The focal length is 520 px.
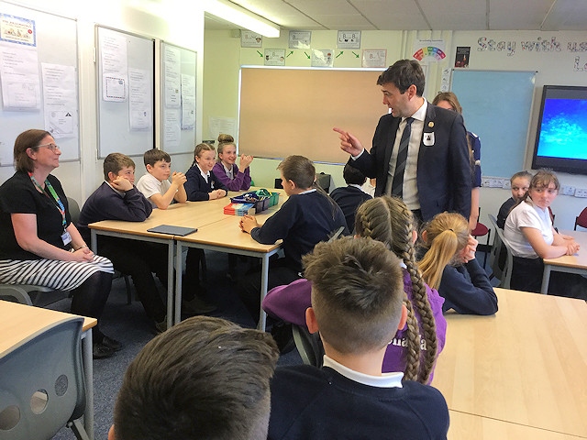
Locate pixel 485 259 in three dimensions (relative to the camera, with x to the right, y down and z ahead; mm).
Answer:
(2079, 432, 5582)

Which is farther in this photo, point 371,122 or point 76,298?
point 371,122

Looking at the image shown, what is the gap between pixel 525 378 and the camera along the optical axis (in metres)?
1.56

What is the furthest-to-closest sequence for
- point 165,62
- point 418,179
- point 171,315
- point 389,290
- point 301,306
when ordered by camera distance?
1. point 165,62
2. point 171,315
3. point 418,179
4. point 301,306
5. point 389,290

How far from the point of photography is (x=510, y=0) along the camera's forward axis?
4.34m

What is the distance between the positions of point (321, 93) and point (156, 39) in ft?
7.87

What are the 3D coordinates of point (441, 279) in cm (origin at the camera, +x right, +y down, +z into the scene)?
(55, 22, 193)

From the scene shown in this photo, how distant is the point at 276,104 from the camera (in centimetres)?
662

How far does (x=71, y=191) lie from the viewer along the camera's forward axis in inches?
150

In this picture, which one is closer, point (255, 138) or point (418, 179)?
point (418, 179)

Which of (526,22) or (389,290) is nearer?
(389,290)

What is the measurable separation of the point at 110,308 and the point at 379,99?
13.2 feet

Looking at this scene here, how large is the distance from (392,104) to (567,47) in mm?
3967

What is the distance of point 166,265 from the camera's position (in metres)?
3.53

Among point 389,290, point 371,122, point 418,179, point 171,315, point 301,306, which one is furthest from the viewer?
point 371,122

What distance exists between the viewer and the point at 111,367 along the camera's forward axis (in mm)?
2854

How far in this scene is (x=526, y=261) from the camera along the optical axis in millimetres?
3396

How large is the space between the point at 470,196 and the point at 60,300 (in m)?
2.85

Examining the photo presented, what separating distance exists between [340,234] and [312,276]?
199 cm

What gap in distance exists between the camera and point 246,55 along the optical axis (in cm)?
662

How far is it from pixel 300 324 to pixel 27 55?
270 centimetres

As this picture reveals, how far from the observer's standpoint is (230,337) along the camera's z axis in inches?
24.6

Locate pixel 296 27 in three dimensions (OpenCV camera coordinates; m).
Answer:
(0.04, -2.31, 6.16)
